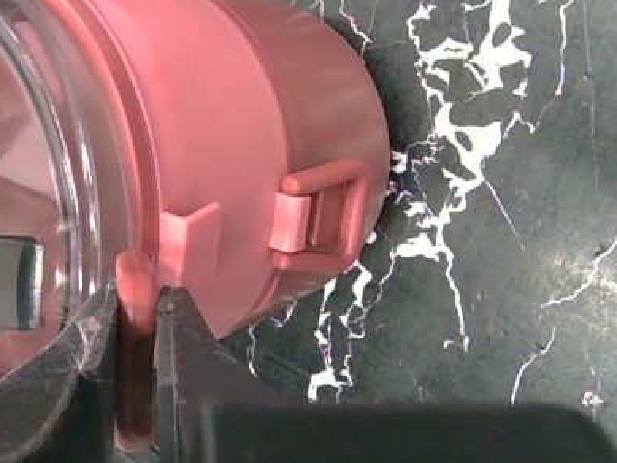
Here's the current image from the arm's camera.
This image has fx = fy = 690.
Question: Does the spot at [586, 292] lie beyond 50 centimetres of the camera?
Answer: no

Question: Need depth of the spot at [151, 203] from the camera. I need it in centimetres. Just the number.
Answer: 16.4

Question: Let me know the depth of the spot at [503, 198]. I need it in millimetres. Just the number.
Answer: 294

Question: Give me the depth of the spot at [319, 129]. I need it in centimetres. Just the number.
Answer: 23.9

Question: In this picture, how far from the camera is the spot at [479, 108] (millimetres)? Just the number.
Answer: 292

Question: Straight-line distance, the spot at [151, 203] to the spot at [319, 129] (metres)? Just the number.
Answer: 0.090

